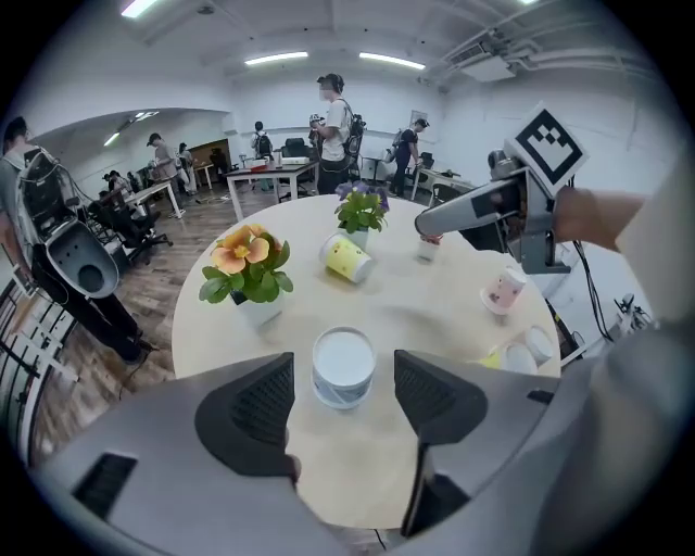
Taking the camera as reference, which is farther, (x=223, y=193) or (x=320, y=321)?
(x=223, y=193)

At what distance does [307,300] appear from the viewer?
0.884 ft

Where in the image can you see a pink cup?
[504, 290]

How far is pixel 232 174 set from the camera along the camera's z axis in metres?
1.30

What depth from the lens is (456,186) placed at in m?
2.40

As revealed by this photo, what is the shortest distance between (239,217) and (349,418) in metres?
2.09

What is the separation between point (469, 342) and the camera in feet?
0.70

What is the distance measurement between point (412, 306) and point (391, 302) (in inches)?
1.46

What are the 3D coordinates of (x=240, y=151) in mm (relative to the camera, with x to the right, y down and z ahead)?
(-2984, -3508, 3541)

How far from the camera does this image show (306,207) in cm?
59.9

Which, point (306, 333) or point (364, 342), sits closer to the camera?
point (364, 342)

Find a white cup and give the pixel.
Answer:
(343, 367)

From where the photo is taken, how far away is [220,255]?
0.13 metres

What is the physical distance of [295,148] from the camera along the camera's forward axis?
8.130ft

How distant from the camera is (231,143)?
3.35 m

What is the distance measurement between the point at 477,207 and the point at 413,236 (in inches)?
14.34

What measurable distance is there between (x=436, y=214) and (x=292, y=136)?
5.07m

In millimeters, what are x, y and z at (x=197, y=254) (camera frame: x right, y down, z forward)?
(-1706, -226, 1502)

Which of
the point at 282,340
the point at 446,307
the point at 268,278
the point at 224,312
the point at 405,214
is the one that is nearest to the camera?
the point at 268,278
